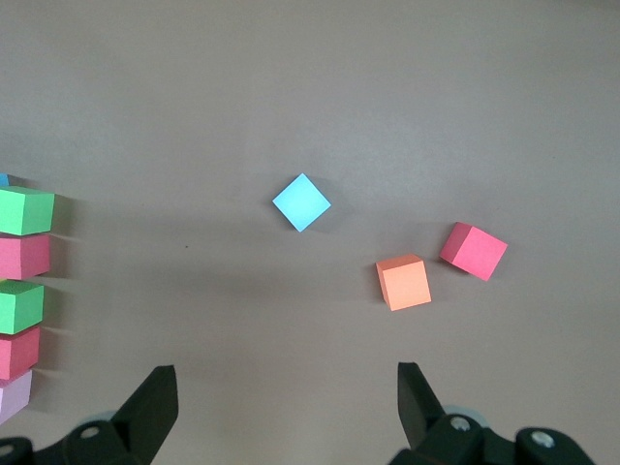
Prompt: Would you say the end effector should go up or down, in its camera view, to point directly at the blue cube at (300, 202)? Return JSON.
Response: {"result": "up"}

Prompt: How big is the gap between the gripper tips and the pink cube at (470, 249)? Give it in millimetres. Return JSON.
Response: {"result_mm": 445}

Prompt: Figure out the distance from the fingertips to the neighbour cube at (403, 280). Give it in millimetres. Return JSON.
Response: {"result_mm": 402}

